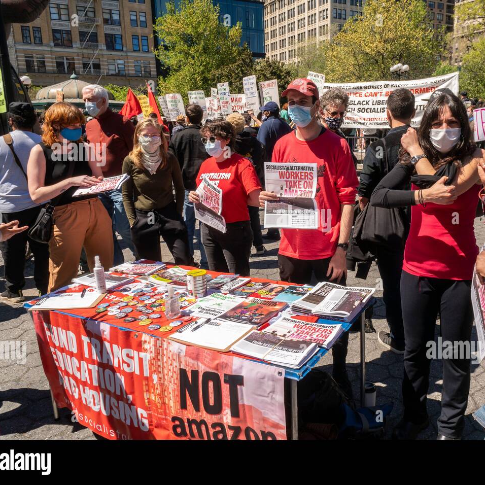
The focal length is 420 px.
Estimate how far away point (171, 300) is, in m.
2.70
